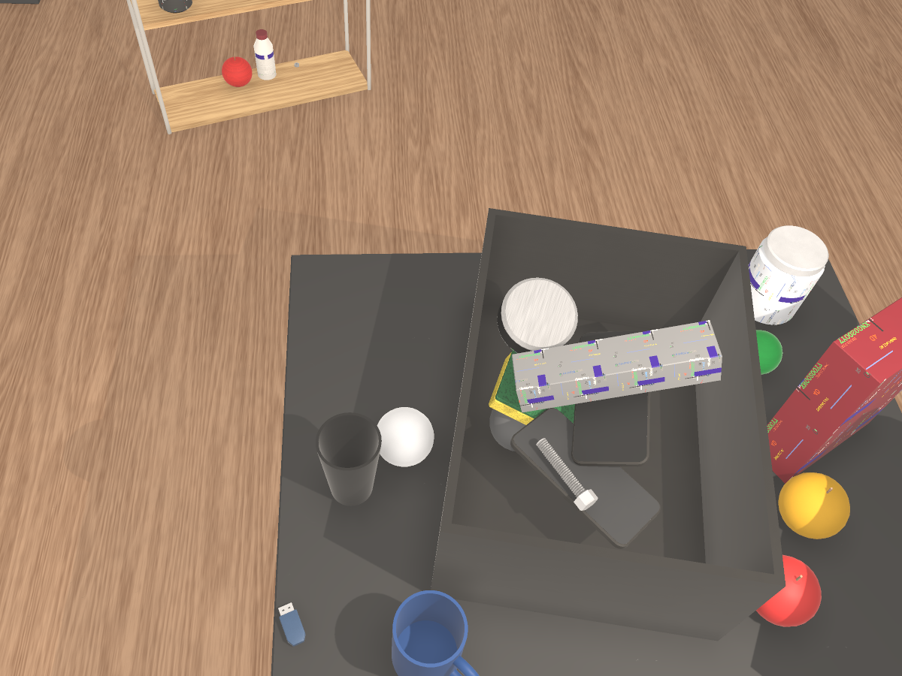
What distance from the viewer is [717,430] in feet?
2.919

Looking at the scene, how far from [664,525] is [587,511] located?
0.503 feet

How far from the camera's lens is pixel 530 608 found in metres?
0.815

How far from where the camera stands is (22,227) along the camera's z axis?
1.879 metres

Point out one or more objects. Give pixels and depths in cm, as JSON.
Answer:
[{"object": "ball", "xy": [405, 436], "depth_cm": 85.9}, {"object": "bolt", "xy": [568, 477], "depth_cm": 78.2}]

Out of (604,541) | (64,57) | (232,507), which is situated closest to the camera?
(604,541)

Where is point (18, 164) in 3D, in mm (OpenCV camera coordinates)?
(-1090, -437, 2000)

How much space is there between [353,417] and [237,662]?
0.751 metres

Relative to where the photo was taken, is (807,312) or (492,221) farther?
(807,312)

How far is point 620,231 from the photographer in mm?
914

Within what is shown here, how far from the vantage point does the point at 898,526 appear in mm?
907

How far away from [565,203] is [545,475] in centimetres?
137.1

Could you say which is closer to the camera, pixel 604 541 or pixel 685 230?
pixel 604 541

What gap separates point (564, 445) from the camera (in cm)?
82.4

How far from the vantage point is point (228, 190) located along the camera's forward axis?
6.563 feet

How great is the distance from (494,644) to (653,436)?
31.4cm

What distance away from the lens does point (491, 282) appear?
1.012m

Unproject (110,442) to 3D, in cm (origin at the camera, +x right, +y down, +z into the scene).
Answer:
(-67.3, 20.6, 157.1)
